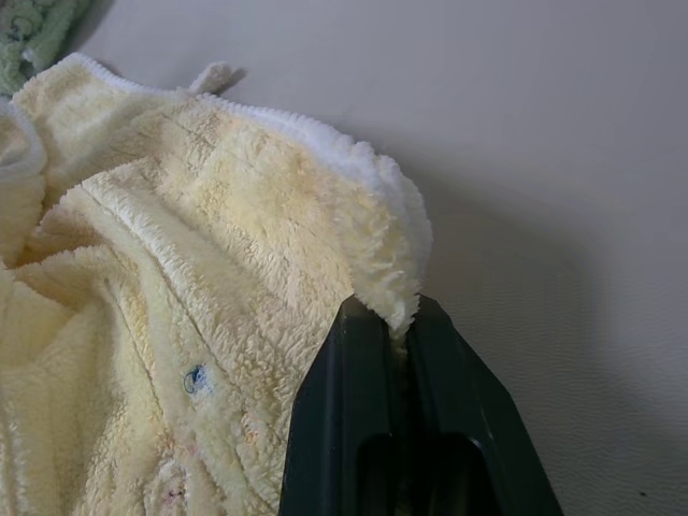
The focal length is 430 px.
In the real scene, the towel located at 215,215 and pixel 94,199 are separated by 5.5 centimeters, point to point.
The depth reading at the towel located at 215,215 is 13.0 centimeters.
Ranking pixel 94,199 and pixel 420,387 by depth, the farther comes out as pixel 94,199.
